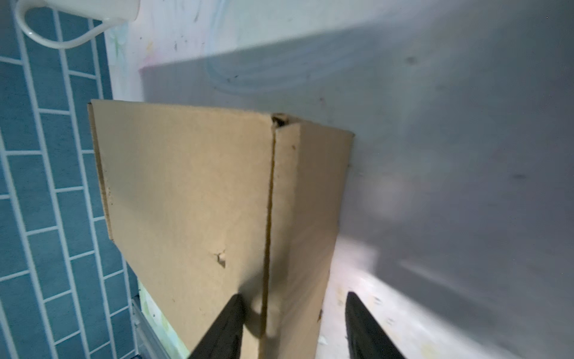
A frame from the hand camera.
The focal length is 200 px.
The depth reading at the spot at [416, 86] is 8.5 cm.
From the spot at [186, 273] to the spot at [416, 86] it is 15.6 cm.
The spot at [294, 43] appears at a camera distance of 11.7 cm.
